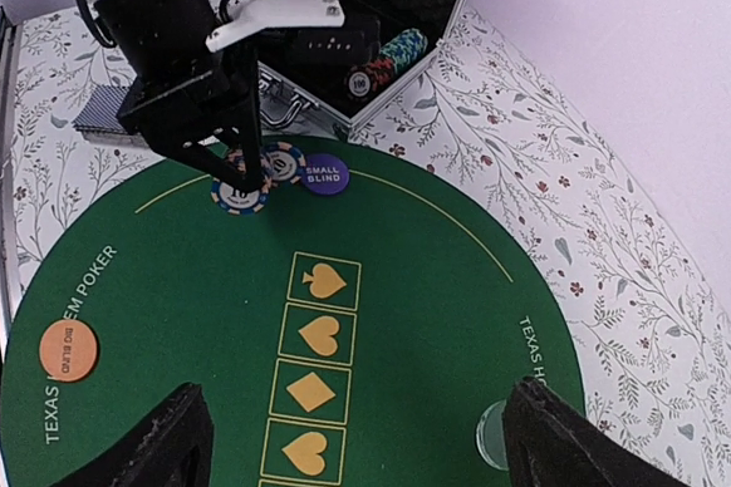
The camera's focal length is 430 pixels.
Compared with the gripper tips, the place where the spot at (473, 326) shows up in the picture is higher.
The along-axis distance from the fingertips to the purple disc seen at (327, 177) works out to 11.7 in.
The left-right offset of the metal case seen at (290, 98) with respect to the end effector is 2.5 in to the left.
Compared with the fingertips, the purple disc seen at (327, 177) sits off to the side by 0.9 in to the left.
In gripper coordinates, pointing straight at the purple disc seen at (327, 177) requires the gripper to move down.
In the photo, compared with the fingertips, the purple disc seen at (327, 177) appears higher.
